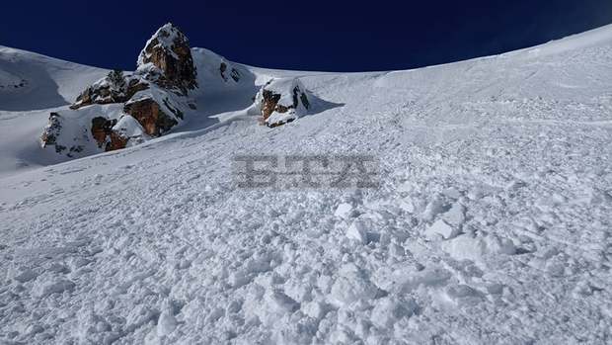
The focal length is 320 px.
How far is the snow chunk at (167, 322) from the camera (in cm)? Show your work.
Endpoints: (170, 308), (163, 336)
True size ~ 35.9 cm
Size in the image = sqrt((170 - 163)**2 + (336 - 308)**2) = 29 px
Depth = focal length * true size / size in the image = 320 * 35.9 / 29 = 396.1 cm
